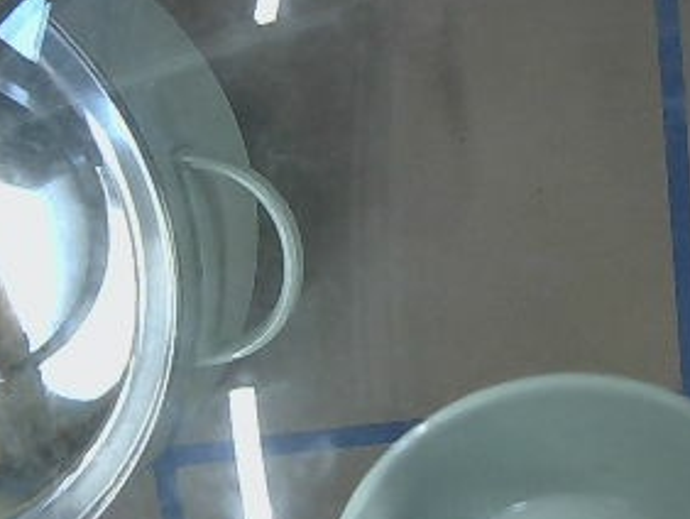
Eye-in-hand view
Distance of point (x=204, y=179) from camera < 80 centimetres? yes
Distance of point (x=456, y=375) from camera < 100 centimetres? yes
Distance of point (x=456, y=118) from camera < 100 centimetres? yes
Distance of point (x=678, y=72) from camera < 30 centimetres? no
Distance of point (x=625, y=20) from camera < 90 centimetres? yes
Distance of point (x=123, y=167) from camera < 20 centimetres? no
